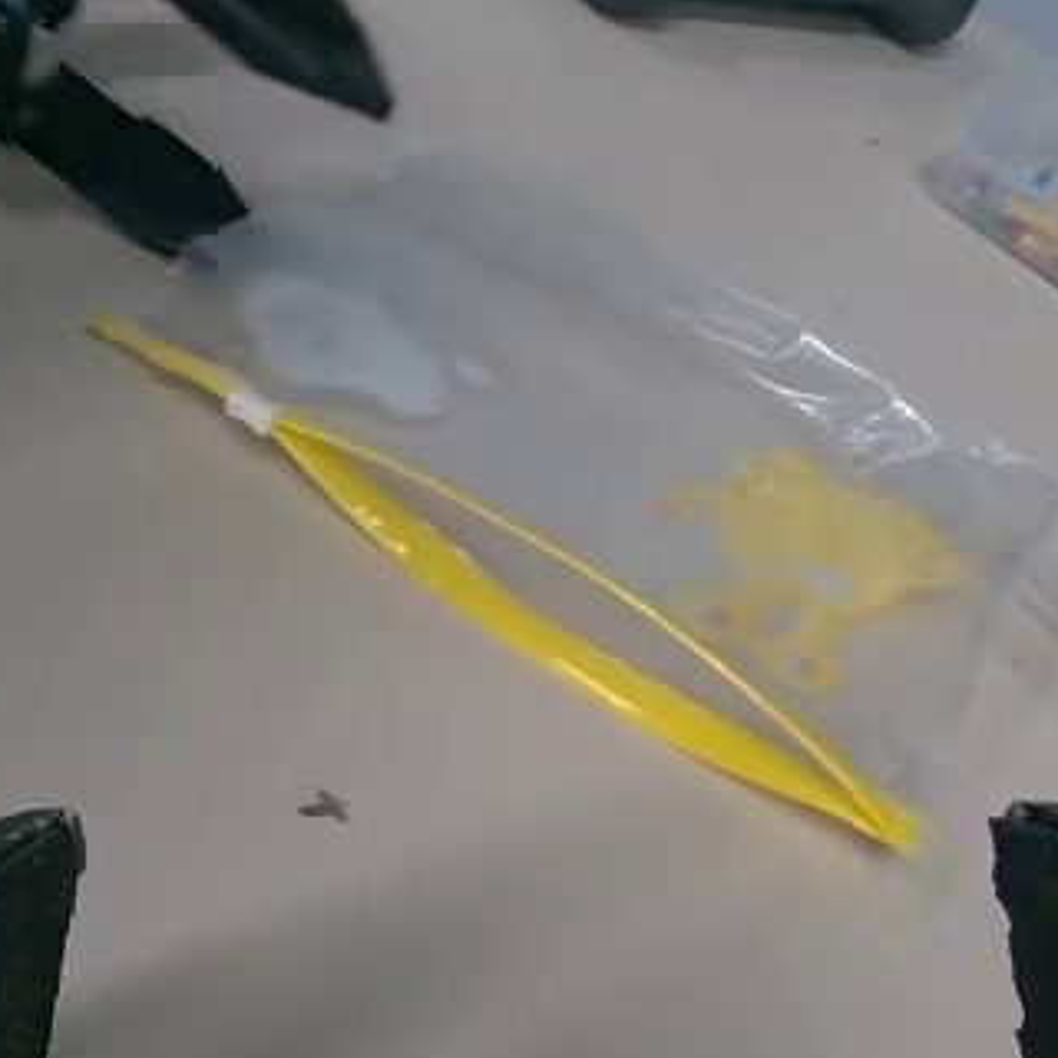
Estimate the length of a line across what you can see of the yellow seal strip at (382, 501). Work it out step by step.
Physical span ≈ 21.9 cm
Edges: (93, 323), (917, 832)
Apparent span = √((917 - 93)² + (832 - 323)²) = 969 px
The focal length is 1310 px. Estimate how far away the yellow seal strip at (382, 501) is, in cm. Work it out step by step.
Depth = focal length × physical span / apparent span = 1310 × 21.9 / 969 = 29.6 cm
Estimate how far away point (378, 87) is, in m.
0.279
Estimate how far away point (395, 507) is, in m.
0.296
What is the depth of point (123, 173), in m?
0.324
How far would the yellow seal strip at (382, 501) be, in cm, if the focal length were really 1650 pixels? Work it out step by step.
Depth = focal length × physical span / apparent span = 1650 × 21.9 / 969 = 37.3 cm
